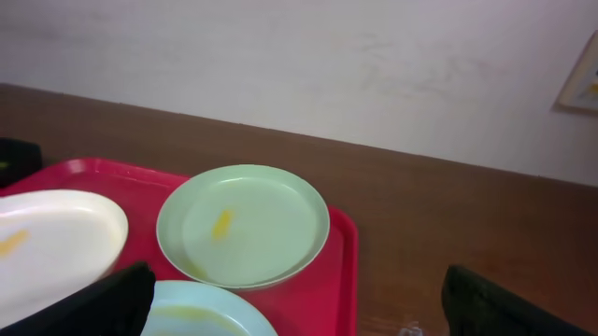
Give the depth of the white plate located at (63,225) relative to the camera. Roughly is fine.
33 cm or so.
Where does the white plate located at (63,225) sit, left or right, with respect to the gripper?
Should be left.
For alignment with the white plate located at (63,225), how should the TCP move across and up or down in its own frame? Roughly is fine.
Go 26 cm to the left and 12 cm down.
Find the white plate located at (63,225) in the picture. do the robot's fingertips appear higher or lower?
In the picture, the robot's fingertips appear lower than the white plate located at (63,225).
